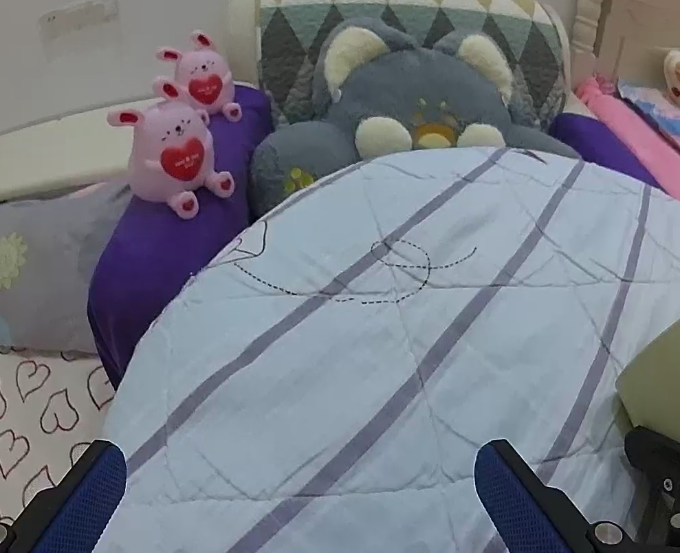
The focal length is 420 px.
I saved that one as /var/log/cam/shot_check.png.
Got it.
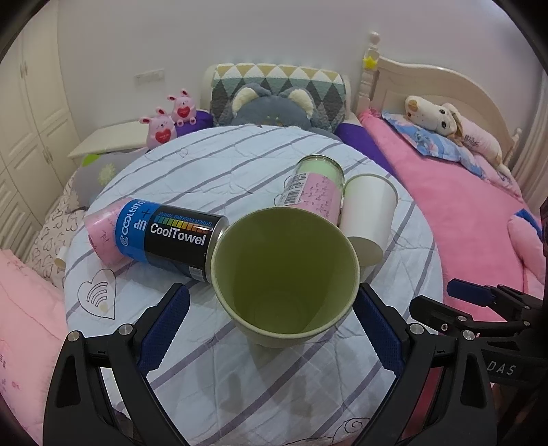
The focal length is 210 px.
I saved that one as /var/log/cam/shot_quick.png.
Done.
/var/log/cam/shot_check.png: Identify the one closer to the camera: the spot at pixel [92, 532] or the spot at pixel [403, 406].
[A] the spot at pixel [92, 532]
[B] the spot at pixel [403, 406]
[A] the spot at pixel [92, 532]
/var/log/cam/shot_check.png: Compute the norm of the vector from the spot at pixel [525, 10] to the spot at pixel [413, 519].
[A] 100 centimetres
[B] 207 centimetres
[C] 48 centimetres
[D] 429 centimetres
[A] 100 centimetres
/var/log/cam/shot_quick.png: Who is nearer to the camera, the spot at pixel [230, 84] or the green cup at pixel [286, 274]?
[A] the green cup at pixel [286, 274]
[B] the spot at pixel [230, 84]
[A] the green cup at pixel [286, 274]
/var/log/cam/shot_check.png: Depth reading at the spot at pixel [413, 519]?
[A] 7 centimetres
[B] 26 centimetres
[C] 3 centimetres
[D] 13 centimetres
[D] 13 centimetres
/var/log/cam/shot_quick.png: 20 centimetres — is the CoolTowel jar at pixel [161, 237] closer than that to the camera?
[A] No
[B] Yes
[B] Yes
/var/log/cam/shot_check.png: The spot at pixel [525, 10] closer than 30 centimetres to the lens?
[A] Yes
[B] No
[B] No
